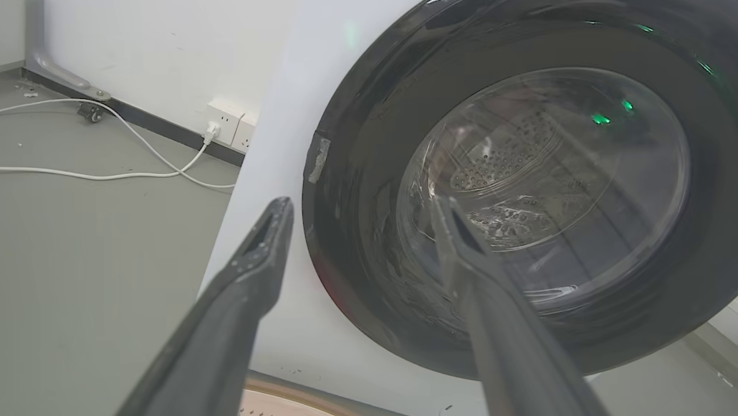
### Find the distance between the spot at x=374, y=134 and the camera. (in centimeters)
31.9 cm

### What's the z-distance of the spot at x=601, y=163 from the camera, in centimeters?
39.3 cm

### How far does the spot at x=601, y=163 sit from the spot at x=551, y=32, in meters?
0.192 m

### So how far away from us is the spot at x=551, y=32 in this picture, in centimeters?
27.2 cm

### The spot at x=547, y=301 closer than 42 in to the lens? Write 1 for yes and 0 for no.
1

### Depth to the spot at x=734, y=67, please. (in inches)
10.8 in

